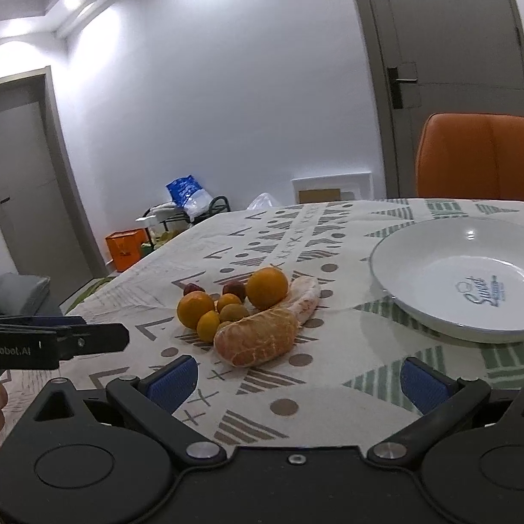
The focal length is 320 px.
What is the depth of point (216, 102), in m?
1.683
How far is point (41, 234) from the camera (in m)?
1.914
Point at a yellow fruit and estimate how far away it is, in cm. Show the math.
Position in the image: (208, 323)
Opposite edges: (202, 340), (213, 310)
Span in pixels = √((213 − 202)² + (340 − 310)²) = 32 px
Actual span ≈ 2.9 cm
Depth = focal length × actual span / span in pixels = 320 × 2.9 / 32 = 29.0 cm
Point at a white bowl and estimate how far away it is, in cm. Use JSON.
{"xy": [481, 280], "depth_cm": 27.4}
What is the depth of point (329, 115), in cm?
155.4
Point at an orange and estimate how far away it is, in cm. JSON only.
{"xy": [227, 299], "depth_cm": 30.1}
